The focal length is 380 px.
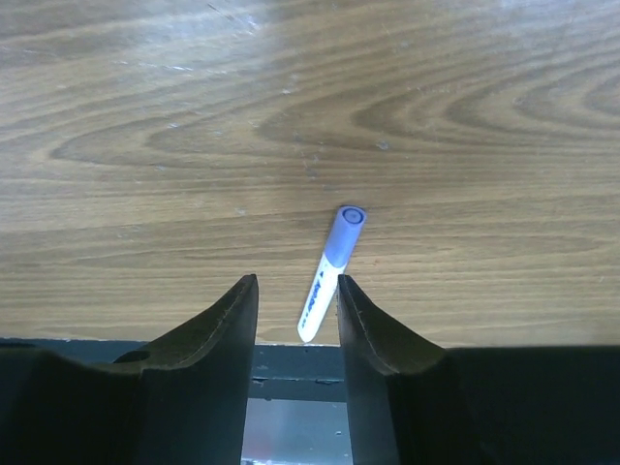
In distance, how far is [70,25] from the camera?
4.50 inches

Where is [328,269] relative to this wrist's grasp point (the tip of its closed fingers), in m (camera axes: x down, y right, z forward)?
(-0.003, 0.014, 0.036)

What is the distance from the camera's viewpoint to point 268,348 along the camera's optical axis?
0.950 ft

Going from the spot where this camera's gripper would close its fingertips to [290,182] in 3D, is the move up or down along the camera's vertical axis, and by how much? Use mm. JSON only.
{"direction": "up", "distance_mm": 41}

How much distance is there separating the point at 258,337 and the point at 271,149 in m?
0.173

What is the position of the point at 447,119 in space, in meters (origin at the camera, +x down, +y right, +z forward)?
(-0.039, 0.045, 0.127)

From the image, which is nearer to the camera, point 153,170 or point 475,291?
point 153,170

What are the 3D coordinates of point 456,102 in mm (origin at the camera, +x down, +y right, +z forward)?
(-43, 47, 122)

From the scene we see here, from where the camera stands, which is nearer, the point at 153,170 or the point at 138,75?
the point at 138,75

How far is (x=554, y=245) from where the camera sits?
0.558 feet

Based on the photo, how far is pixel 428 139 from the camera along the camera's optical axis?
0.134m

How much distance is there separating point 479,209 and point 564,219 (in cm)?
3.6

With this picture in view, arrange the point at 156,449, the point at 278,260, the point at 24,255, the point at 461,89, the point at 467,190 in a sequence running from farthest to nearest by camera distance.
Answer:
1. the point at 24,255
2. the point at 278,260
3. the point at 467,190
4. the point at 461,89
5. the point at 156,449

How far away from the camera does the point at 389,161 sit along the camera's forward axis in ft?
0.469

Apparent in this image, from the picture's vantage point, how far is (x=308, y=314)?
22.5 centimetres

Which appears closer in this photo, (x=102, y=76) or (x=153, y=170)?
(x=102, y=76)

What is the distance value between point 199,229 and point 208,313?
88 mm

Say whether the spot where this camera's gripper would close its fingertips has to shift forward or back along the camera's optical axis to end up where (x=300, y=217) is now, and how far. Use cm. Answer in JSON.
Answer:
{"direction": "forward", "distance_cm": 2.3}

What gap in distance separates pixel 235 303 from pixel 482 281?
5.48 inches

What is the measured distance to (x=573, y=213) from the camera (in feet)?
0.506

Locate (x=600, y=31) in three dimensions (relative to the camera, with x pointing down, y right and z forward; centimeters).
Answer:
(-5.5, 7.8, 10.2)

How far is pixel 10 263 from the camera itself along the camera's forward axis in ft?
0.753

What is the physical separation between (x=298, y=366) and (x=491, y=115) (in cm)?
25.1

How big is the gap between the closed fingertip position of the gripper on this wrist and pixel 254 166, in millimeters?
50

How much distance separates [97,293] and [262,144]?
0.177 m

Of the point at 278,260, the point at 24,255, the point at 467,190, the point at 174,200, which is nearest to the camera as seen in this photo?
the point at 467,190

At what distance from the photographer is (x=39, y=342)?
33.0 centimetres
